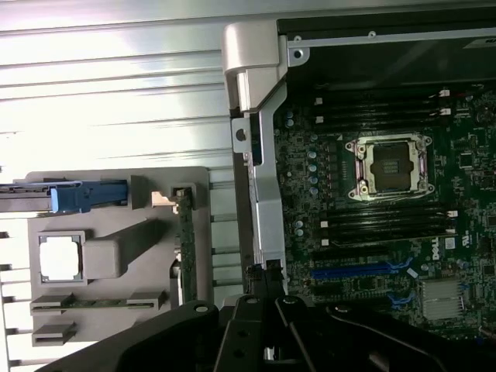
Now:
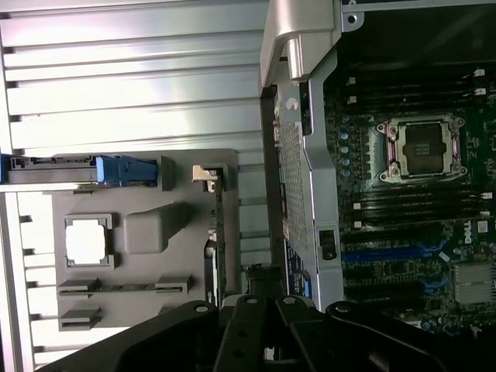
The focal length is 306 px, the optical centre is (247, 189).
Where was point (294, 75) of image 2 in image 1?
[243, 108]
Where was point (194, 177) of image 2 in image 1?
[153, 203]
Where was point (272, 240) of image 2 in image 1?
[242, 256]
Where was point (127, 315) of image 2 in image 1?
[100, 329]
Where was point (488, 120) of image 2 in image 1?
[455, 138]
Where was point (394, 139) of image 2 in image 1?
[362, 157]
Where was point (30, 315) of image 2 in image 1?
[6, 330]
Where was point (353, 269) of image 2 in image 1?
[321, 285]
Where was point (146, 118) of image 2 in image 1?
[120, 136]
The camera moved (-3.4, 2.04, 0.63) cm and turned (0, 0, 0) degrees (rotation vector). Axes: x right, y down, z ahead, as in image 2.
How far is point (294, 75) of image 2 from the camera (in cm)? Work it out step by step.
Same point in image 1: (243, 108)
Lens distortion: small
With the camera's turn undone = (243, 108) rotated by (0, 0, 0) degrees = (243, 108)
Shift in x = 243 - 294 = -51 px
Pixels from centre = 243 - 247 = -4 px
Depth = (focal length * move right - pixels from centre * move ahead) / shift = (306 * (-3.4) - (-4) * 0.63) / (-51) = (-1040.4 - (-2.52)) / (-51) = -1037.88 / (-51) = 20.4 cm
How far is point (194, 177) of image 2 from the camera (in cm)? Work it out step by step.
Same point in image 1: (153, 203)
Lens distortion: small
With the camera's turn undone = (153, 203) rotated by (0, 0, 0) degrees = (153, 203)
Shift in x = 153 - 194 = -41 px
Pixels from centre = 153 - 247 = -94 px
Depth = (focal length * move right - pixels from centre * move ahead) / shift = (306 * (-3.4) - (-94) * 0.63) / (-41) = (-1040.4 - (-59.22)) / (-41) = -981.18 / (-41) = 23.9 cm
